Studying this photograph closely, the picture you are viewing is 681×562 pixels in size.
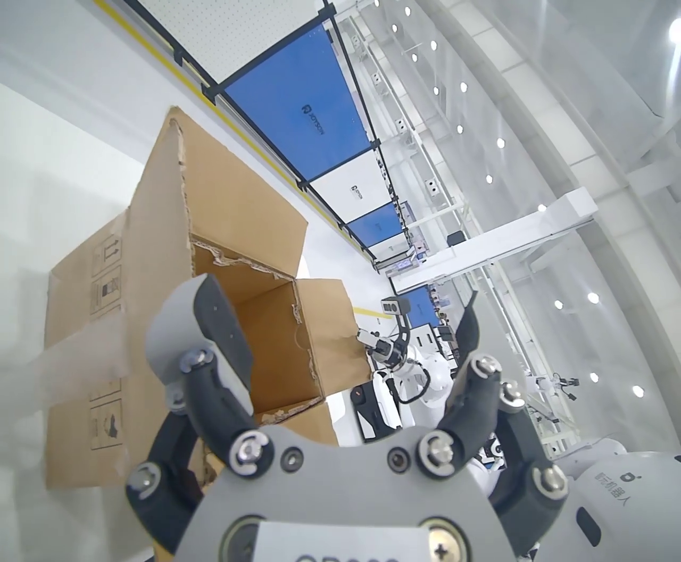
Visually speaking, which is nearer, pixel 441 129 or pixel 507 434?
pixel 507 434

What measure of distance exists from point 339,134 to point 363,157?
510mm

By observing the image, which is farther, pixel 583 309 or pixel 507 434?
pixel 583 309

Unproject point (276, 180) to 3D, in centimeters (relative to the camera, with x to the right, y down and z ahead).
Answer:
(-76.0, -107.7, 270.0)

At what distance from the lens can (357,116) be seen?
8.637ft

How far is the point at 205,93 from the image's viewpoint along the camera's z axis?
1.981m

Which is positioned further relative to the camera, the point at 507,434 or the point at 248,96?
the point at 248,96

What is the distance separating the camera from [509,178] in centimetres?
600.6

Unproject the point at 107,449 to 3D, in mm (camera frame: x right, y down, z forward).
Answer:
(-174, 122, 169)

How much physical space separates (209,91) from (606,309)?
788.9 cm

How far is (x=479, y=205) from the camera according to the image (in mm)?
6536

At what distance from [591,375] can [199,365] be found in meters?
8.349

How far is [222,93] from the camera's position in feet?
6.720

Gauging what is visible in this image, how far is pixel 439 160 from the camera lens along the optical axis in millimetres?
6743

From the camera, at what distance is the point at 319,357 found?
44.9 centimetres

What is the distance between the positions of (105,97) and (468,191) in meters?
7.106

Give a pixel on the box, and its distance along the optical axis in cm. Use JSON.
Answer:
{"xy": [239, 213], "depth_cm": 37.0}

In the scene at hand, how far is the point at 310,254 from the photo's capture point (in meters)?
2.914
